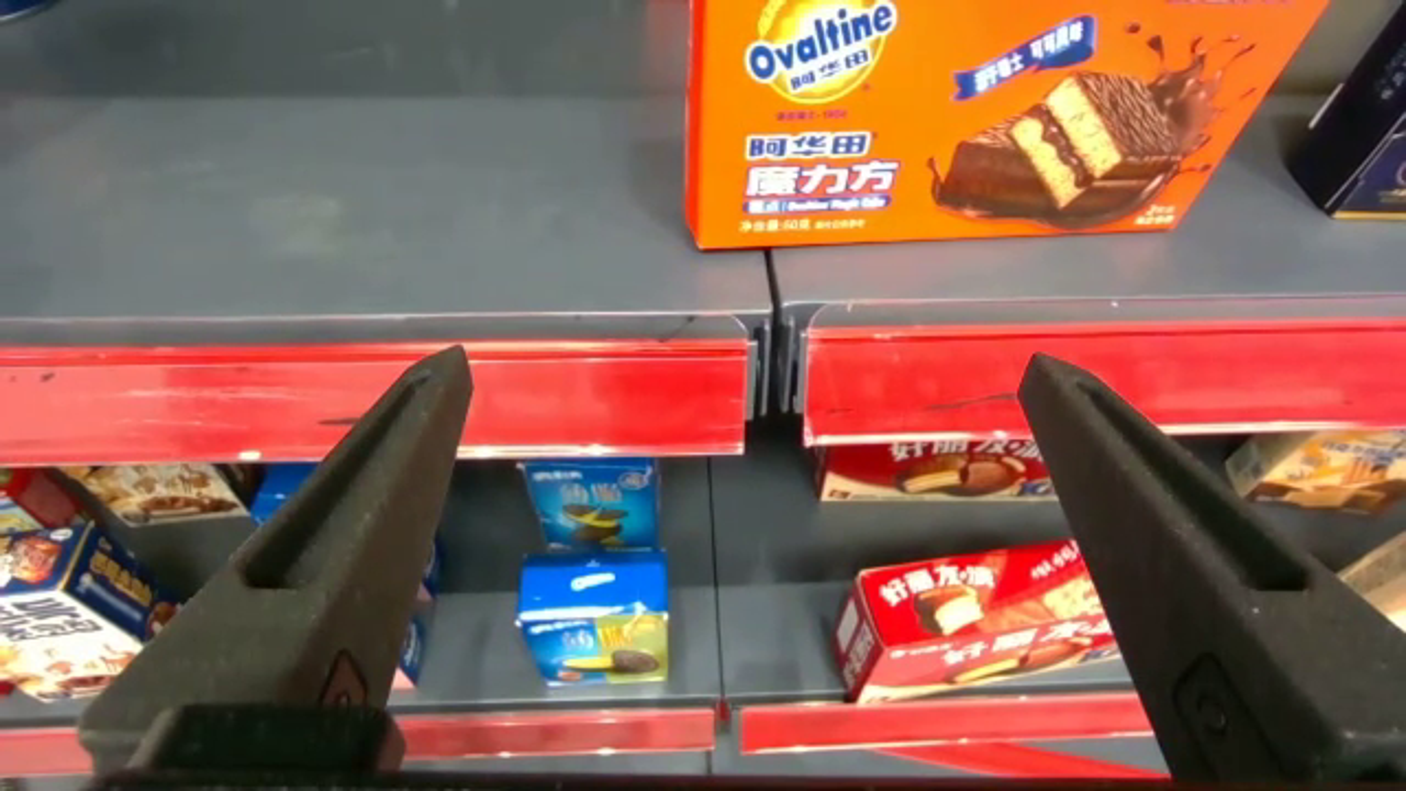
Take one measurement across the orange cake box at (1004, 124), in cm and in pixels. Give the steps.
True size: about 17.5 cm
Endpoints: (688, 124), (1244, 124)
Size in the image = 1244 - 688 = 556 px
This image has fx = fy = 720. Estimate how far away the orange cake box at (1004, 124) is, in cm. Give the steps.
Depth = focal length * true size / size in the image = 720 * 17.5 / 556 = 22.7 cm
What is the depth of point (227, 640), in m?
0.068
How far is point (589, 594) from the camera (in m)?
0.457
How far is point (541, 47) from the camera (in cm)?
33.8
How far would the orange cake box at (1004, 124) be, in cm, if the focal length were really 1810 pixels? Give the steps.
Depth = focal length * true size / size in the image = 1810 * 17.5 / 556 = 57.0 cm
